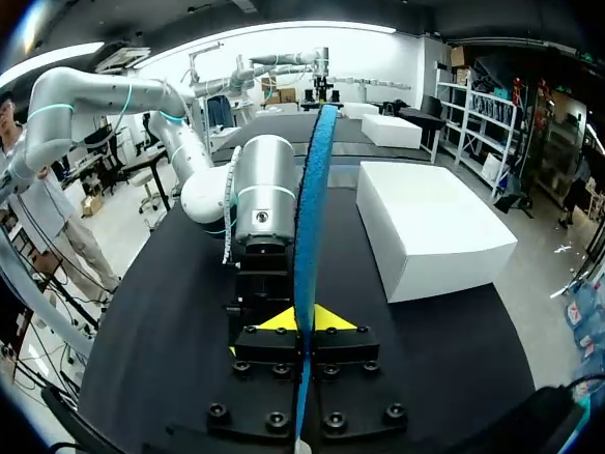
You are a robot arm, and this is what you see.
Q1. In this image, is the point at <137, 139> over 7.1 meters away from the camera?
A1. no

